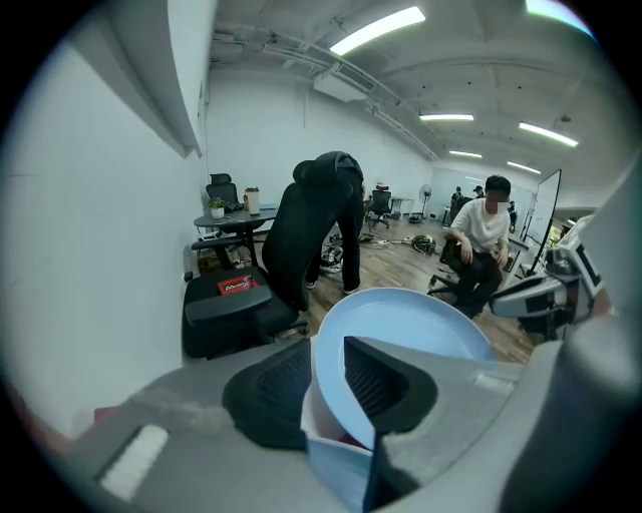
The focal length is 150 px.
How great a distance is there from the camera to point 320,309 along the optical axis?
46.38 inches

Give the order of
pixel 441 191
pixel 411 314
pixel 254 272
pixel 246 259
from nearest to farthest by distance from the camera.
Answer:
pixel 411 314 < pixel 254 272 < pixel 246 259 < pixel 441 191

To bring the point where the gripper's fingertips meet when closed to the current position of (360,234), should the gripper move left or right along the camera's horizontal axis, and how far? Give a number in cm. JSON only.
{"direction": "right", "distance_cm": 60.8}

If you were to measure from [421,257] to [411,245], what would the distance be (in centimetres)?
41.9

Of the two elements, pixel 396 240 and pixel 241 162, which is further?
pixel 396 240

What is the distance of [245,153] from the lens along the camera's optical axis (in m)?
1.970

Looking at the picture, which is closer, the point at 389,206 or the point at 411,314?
the point at 411,314

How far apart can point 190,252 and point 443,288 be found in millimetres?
2381

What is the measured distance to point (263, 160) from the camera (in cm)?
218.0

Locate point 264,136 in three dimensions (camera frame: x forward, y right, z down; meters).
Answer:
(2.003, -1.019, -2.059)

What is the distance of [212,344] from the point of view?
420 mm

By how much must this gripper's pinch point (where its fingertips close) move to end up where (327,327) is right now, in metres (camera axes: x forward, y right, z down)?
(0.086, -0.005, 0.039)

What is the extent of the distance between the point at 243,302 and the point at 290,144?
2949mm

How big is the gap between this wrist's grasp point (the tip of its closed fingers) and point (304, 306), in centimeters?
54.0

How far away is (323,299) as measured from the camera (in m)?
1.289

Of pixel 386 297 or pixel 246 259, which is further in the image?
pixel 246 259

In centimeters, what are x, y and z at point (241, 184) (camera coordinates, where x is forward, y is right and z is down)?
(214.7, -138.5, -123.7)

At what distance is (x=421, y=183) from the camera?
17.135ft

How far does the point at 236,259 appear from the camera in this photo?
1.559m

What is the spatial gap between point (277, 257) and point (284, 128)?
271.0cm

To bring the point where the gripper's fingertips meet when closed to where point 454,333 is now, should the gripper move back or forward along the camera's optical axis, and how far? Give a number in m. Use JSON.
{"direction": "forward", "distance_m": 0.077}

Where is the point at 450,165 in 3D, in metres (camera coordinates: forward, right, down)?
(4.179, 4.757, -3.578)

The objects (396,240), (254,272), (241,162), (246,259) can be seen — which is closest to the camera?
(254,272)

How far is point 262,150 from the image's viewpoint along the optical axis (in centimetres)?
209.6

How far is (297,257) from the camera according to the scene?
2.032 ft

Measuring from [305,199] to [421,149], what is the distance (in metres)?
6.146

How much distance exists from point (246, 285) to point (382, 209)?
3.725 metres
